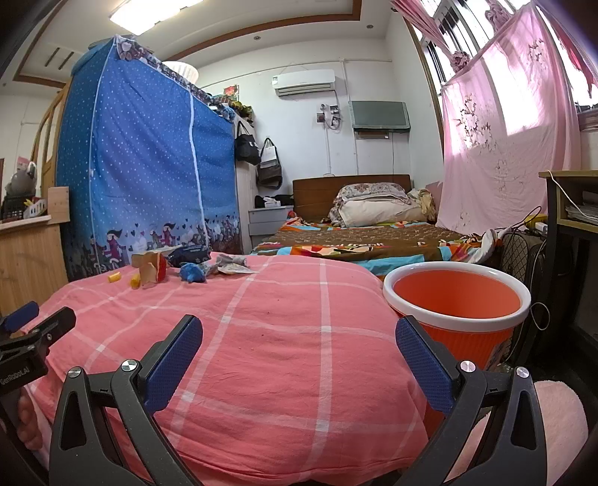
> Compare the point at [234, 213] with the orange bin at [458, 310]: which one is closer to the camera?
The orange bin at [458, 310]
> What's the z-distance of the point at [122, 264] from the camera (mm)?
773 millimetres
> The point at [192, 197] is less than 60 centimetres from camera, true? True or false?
False
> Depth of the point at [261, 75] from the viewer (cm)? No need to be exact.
253 centimetres
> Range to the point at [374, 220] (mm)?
2009 millimetres
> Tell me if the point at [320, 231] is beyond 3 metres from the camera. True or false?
False
